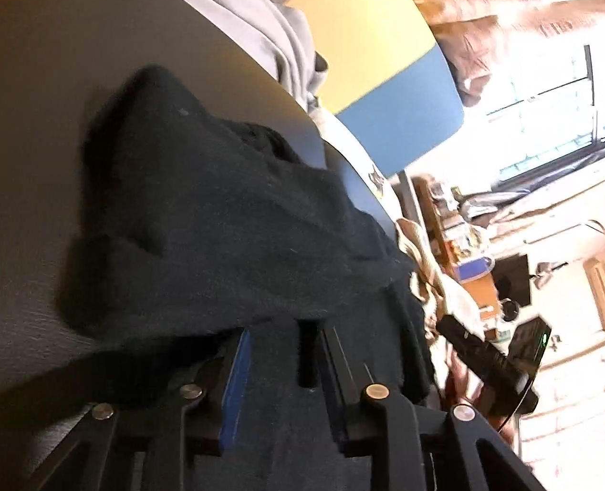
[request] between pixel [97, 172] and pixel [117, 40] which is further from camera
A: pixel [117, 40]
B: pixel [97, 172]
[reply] A: pixel [117, 40]
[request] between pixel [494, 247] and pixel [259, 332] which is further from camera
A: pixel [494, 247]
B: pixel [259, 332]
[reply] A: pixel [494, 247]
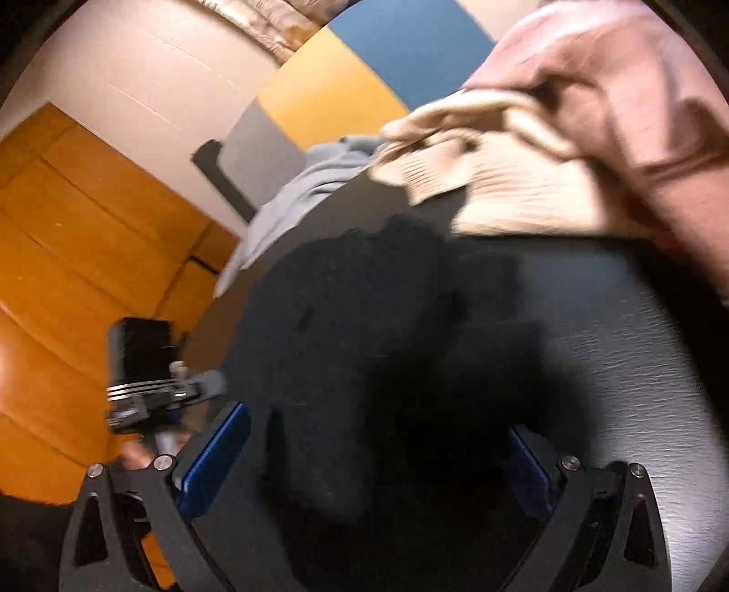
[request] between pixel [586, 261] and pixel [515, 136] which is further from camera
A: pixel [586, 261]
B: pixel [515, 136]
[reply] B: pixel [515, 136]
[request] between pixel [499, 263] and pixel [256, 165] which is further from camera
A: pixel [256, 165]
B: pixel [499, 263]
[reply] A: pixel [256, 165]
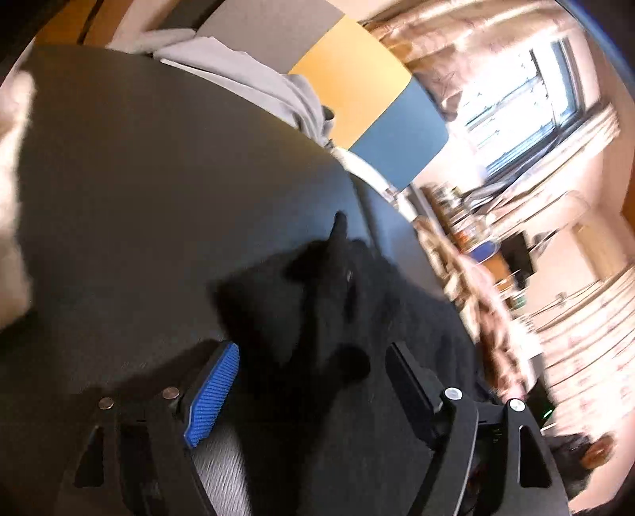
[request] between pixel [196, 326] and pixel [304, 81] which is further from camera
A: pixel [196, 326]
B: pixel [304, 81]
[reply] B: pixel [304, 81]
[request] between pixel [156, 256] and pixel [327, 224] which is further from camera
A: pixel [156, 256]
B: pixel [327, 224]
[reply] B: pixel [327, 224]
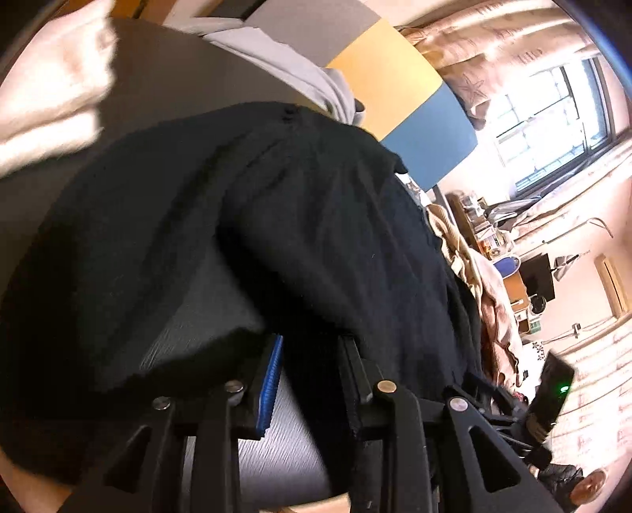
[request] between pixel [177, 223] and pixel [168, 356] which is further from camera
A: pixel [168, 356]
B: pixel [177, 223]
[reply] B: pixel [177, 223]
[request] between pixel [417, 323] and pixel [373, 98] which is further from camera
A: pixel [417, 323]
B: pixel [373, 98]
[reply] B: pixel [373, 98]
